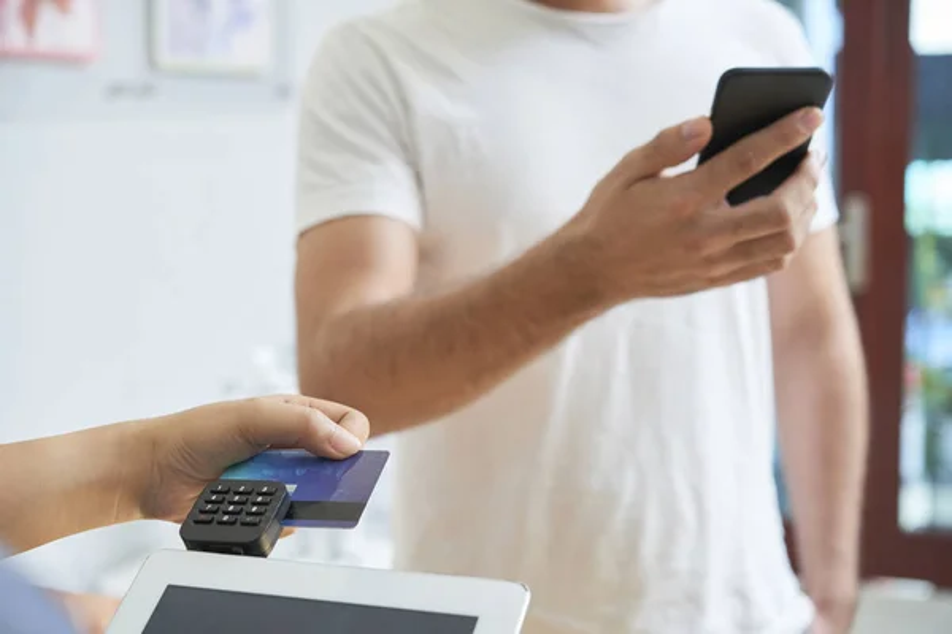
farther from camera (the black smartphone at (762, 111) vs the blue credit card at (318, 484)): The black smartphone.
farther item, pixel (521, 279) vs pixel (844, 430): Pixel (844, 430).
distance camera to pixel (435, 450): 1.3 metres.
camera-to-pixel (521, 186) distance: 1.3 metres.
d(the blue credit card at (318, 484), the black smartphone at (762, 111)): 0.4 metres.
